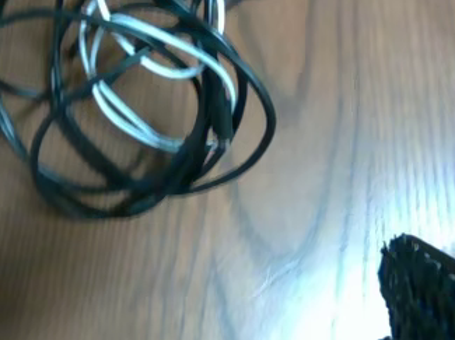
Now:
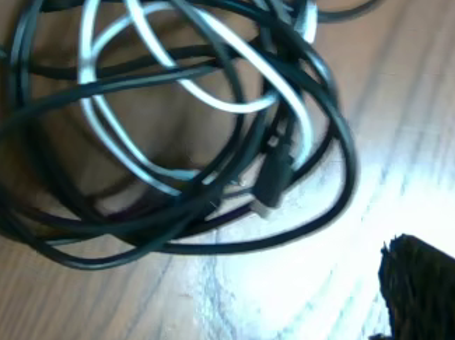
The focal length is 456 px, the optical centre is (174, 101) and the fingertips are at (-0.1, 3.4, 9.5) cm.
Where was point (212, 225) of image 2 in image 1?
[207, 168]
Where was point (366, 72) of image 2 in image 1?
[303, 38]
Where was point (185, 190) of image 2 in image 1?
[180, 147]
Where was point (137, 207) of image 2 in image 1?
[155, 169]
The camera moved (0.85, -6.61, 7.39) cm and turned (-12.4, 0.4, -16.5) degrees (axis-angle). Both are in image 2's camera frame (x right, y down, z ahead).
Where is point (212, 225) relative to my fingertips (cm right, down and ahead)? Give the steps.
Match in image 1: (207, 168)
Lens distortion: small
Without the rotation = (207, 168) rotated by (12.4, -0.4, 16.5) degrees = (197, 76)
Disparity in y = 76 - 225 = -149 px
Pixels from centre = 76 - 101 = -25 px
Depth = (focal length · move down - pixels from centre · move ahead) / disparity = (456 · (-6.61) - (-25) · 7.39) / (-149) = (-3014.16 - (-184.75)) / (-149) = -2829.41 / (-149) = 19.0 cm
Right of the camera = (x - centre x) · depth / focal length = (212 - 174) · 19.0 / 456 = 1.6 cm
Down from the camera = (y - centre y) · depth / focal length = (225 - 101) · 19.0 / 456 = 5.2 cm
From the fingertips = (right, down, depth) - fingertips = (1.6, 5.2, 19.0) - (-0.1, 3.4, 9.5) = (1.7, 1.8, 9.5) cm
Would closing now pinch that exact spot? no
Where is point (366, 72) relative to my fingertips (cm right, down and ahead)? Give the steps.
Match in image 1: (303, 38)
Lens distortion: small
Without the rotation = (303, 38) rotated by (12.4, -0.4, 16.5) degrees = (333, -24)
Disparity in y = -24 - 72 = -96 px
Pixels from centre = -24 - 101 = -125 px
Depth = (focal length · move down - pixels from centre · move ahead) / disparity = (456 · (-6.61) - (-125) · 7.39) / (-96) = (-3014.16 - (-923.75)) / (-96) = -2090.41 / (-96) = 21.8 cm
Right of the camera = (x - centre x) · depth / focal length = (366 - 174) · 21.8 / 456 = 9.2 cm
Down from the camera = (y - centre y) · depth / focal length = (72 - 101) · 21.8 / 456 = -1.4 cm
From the fingertips = (right, down, depth) - fingertips = (9.2, -1.4, 21.8) - (-0.1, 3.4, 9.5) = (9.3, -4.8, 12.3) cm
Would closing now pinch that exact spot? no
